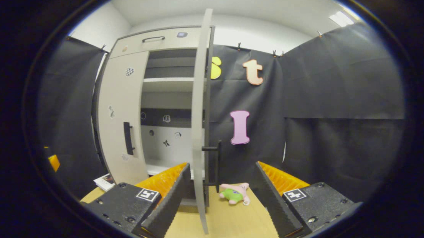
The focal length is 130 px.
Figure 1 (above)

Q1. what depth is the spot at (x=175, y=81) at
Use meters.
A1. 0.44 m.

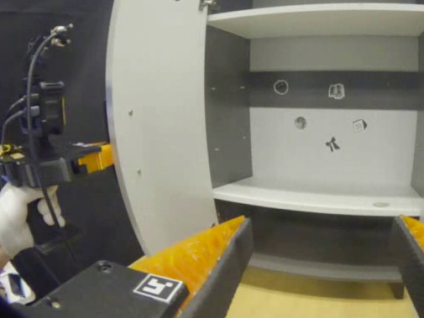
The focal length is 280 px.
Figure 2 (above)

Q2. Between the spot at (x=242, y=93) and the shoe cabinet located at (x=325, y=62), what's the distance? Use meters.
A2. 0.29 m.

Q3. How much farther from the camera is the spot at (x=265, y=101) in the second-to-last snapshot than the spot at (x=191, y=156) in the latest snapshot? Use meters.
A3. 0.44 m.

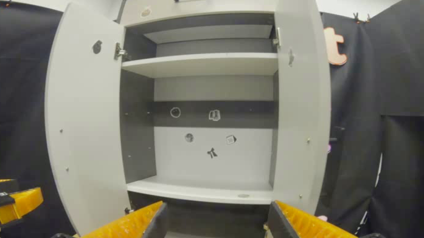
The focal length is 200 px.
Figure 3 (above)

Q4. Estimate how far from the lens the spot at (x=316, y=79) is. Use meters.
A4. 0.23 m.

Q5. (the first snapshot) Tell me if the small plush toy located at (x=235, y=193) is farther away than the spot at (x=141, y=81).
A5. Yes.

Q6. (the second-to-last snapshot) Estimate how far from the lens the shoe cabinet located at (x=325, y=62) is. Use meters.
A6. 0.71 m.

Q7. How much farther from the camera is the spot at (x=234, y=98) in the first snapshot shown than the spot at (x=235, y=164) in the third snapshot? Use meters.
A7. 0.15 m.

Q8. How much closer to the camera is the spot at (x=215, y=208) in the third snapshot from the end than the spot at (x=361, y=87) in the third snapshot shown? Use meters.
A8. 0.31 m.

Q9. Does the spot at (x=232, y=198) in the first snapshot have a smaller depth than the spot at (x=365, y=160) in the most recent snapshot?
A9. Yes.

